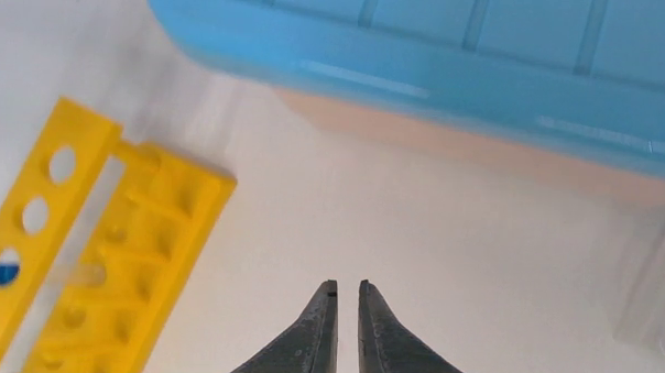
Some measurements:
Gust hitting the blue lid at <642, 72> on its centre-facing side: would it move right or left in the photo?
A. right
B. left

A. right

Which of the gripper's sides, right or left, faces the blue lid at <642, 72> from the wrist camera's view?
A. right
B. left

A. right

